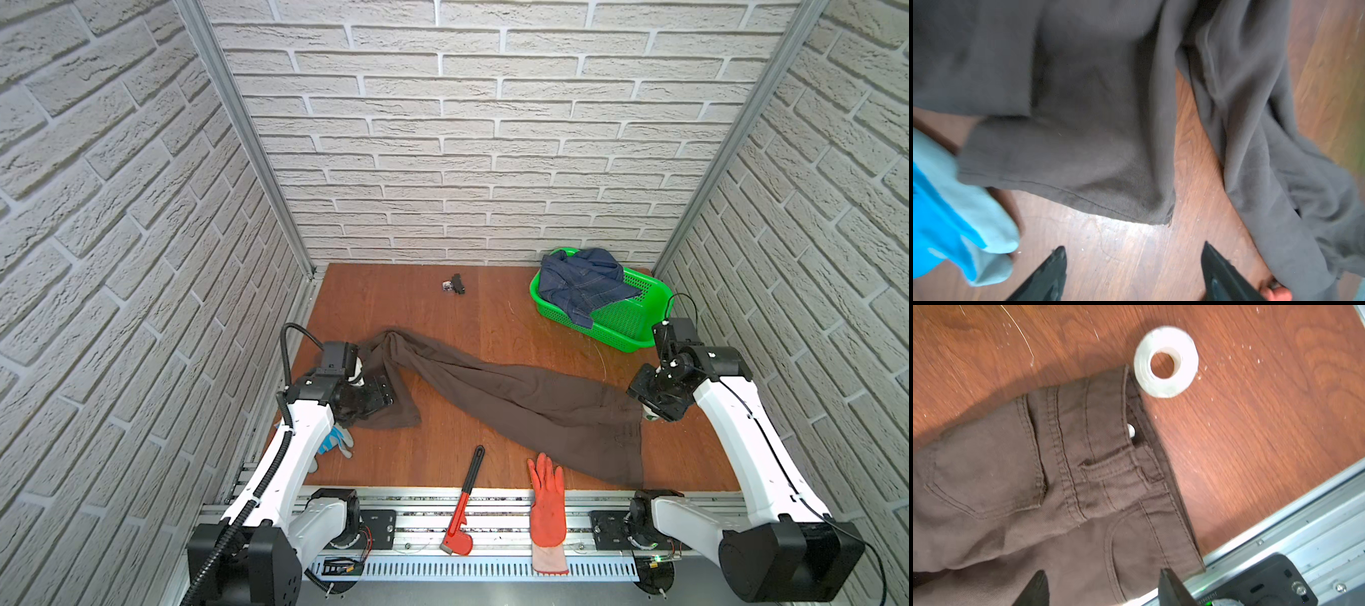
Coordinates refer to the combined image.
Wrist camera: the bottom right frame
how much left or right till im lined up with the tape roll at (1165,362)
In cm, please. For the tape roll at (1165,362): 5.3 cm right.
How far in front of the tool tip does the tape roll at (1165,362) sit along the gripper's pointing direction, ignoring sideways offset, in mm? 168 mm.
